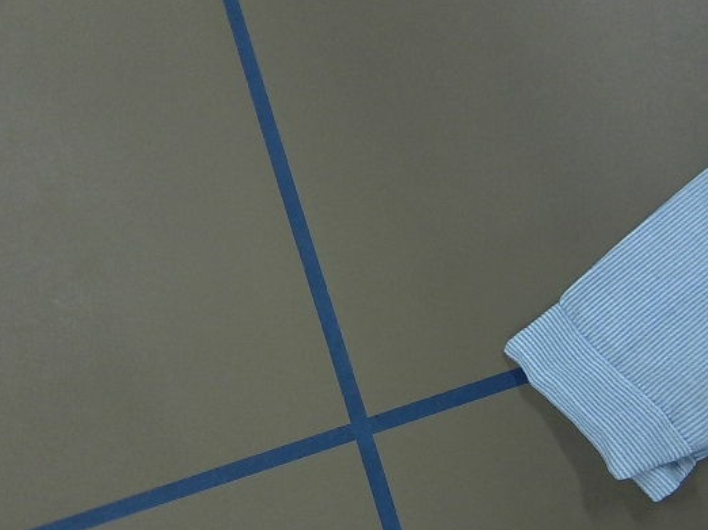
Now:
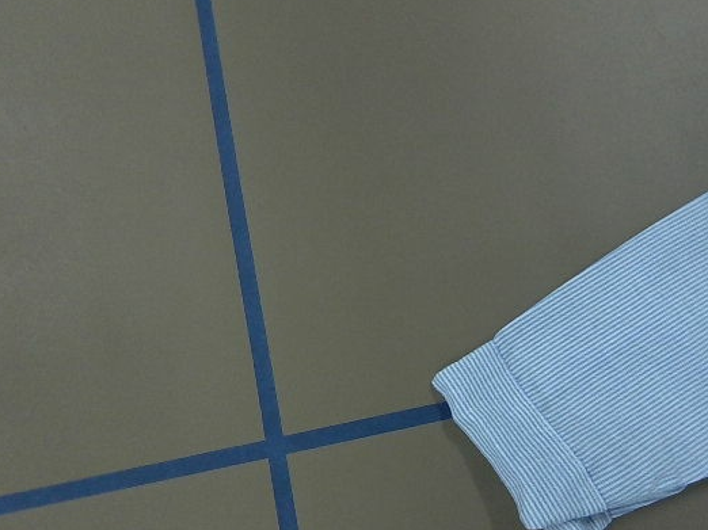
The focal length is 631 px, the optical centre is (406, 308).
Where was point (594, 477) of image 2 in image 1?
[676, 423]
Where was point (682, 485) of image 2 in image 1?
out of view
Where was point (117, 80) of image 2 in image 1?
[163, 96]
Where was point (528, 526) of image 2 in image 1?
[617, 477]
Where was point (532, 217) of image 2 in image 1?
[582, 179]
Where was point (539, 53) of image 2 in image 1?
[568, 16]
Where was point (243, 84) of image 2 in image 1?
[284, 85]
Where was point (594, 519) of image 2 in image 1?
[680, 464]
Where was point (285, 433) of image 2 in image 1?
[369, 414]
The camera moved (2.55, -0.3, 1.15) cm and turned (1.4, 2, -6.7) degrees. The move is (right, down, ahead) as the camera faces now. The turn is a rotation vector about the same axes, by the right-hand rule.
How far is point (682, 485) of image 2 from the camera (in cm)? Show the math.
Match in image 1: out of view, so can't triangulate
Depth ≈ 33.9 cm
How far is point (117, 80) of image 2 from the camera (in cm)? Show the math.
Match in image 1: (163, 96)
Lens distortion: small
With the camera's turn undone = (163, 96) rotated by (-1.4, -2, 6.7) degrees = (165, 82)
Parallax in x = 165 − 117 = 48 px
Pixels from centre = 165 − 406 = -241 px
Depth = (focal length × move right − pixels from centre × move ahead) ÷ parallax = (631 × 2.55 − (-241) × 1.15) ÷ 48 = (1609.05 − (-277.15)) ÷ 48 = 1886.2 ÷ 48 = 39.3 cm
